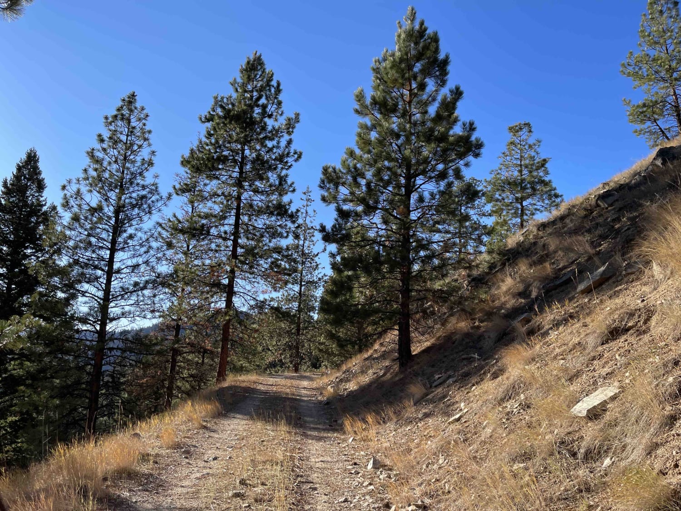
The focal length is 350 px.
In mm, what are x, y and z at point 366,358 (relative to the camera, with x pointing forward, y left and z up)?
(18156, -1321, -5282)

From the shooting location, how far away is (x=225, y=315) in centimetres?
1505

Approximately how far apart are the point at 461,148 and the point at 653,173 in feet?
18.7

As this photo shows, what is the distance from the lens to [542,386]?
16.2ft

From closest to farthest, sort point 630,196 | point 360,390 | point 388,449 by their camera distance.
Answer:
1. point 388,449
2. point 630,196
3. point 360,390

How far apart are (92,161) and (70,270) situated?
4651 mm

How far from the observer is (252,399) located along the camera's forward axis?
13.4m

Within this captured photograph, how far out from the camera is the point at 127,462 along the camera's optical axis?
16.8 ft

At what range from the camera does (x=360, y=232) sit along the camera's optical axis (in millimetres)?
12148

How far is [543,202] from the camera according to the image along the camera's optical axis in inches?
971

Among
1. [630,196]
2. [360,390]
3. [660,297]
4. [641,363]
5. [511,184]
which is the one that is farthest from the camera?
[511,184]

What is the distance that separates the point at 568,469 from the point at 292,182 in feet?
51.0

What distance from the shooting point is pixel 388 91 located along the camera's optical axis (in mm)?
12492

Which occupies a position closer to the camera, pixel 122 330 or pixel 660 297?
pixel 660 297

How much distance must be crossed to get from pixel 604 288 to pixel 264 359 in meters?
18.1

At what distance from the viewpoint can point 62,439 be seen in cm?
1487

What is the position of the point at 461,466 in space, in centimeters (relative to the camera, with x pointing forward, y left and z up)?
(454, -155, -272)

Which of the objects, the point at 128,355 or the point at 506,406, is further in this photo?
the point at 128,355

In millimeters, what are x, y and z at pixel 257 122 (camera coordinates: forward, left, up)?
(17312, 4090, 6530)

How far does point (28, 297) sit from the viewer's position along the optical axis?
46.1ft

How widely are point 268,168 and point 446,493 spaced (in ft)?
51.4

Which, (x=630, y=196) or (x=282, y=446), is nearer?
(x=282, y=446)

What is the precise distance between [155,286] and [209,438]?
31.3 ft
